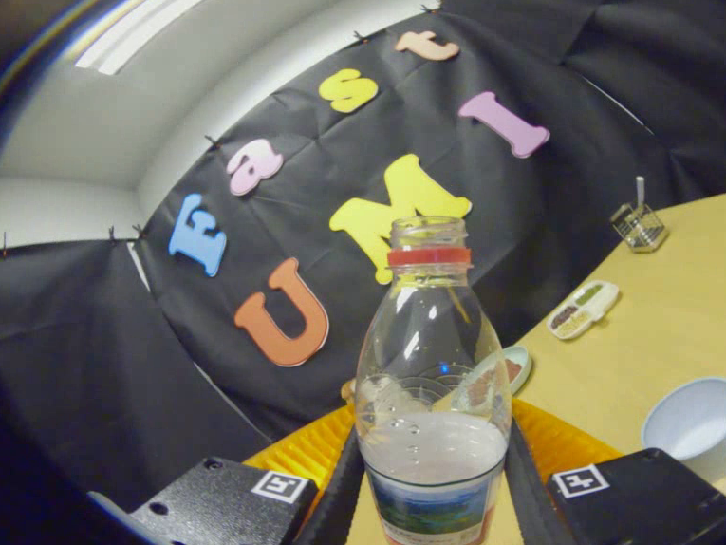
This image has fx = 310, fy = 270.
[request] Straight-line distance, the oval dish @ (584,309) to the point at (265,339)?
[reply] 91.3 cm or so.
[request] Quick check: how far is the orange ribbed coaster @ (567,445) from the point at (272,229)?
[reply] I'd say 103.6 cm.
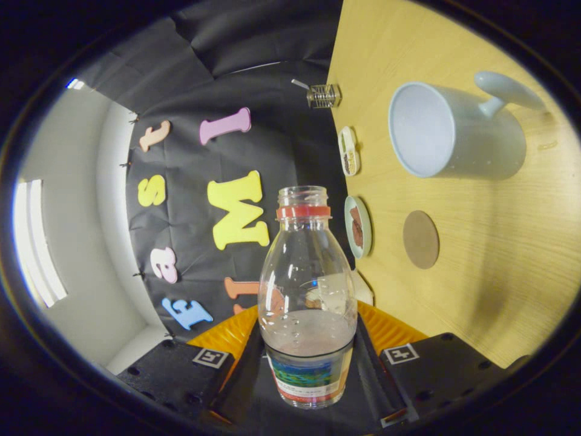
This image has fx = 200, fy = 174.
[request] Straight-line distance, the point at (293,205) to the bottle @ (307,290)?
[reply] 5.0 cm or so.
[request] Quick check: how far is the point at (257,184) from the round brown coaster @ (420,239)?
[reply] I'd say 71.5 cm.
